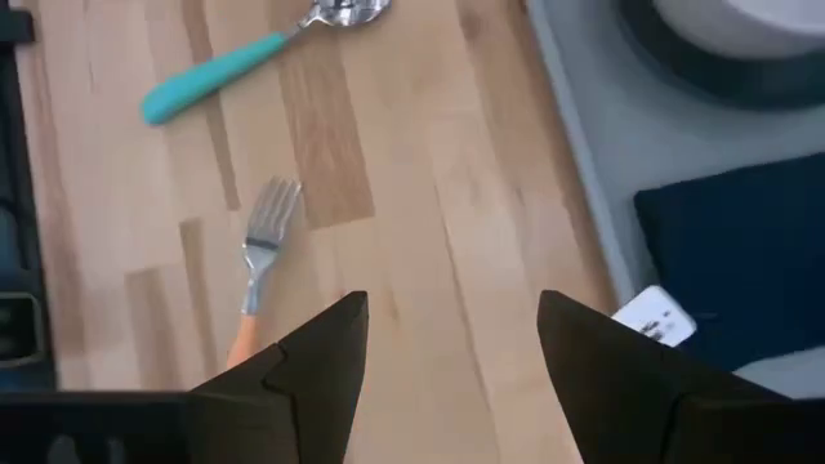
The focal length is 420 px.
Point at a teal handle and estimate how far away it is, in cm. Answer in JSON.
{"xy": [199, 81], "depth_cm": 28.3}
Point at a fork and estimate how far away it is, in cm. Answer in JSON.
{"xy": [279, 195], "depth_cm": 28.5}
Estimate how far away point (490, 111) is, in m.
0.287
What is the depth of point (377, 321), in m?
0.275
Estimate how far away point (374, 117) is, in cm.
28.9
